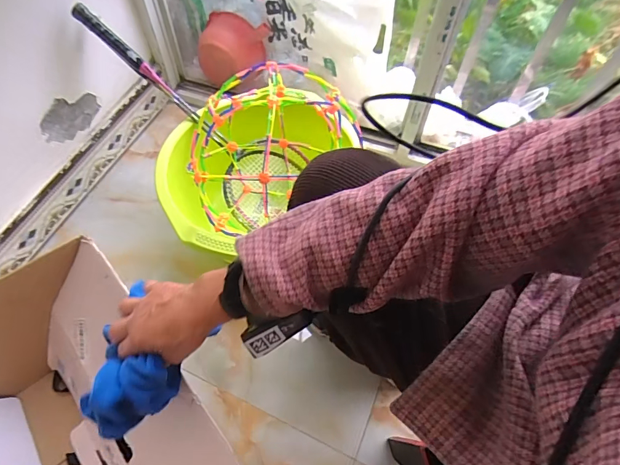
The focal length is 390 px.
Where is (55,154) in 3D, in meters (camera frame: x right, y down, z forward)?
(-0.565, -0.173, 0.809)

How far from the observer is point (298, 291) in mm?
317

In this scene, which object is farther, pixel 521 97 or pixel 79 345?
pixel 521 97

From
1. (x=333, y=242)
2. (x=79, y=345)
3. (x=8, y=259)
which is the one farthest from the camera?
(x=8, y=259)

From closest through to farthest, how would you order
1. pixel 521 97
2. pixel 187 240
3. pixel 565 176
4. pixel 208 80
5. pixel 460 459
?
pixel 565 176 < pixel 460 459 < pixel 187 240 < pixel 521 97 < pixel 208 80

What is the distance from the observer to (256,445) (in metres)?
0.640

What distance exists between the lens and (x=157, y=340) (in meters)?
0.360

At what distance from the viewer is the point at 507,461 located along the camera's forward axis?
30.8 cm

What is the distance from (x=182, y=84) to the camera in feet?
3.608

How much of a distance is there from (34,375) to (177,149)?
501mm

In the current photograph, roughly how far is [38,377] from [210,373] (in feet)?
1.042

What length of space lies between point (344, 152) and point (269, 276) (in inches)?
7.28

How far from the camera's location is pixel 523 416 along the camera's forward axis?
1.011 feet

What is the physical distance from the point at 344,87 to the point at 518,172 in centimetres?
82.2

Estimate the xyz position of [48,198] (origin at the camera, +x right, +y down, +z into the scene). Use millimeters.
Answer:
(-583, -77, 811)

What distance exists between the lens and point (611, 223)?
0.224 meters

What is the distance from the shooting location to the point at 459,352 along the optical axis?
36.2 centimetres

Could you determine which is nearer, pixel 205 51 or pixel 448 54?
pixel 448 54

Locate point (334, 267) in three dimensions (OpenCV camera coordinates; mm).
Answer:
(18, 28, 312)

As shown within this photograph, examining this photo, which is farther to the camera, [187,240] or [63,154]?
[63,154]

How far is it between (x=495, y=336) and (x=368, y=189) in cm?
18.1

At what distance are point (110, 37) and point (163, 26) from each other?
1.024 feet

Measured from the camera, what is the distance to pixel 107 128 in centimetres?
91.8
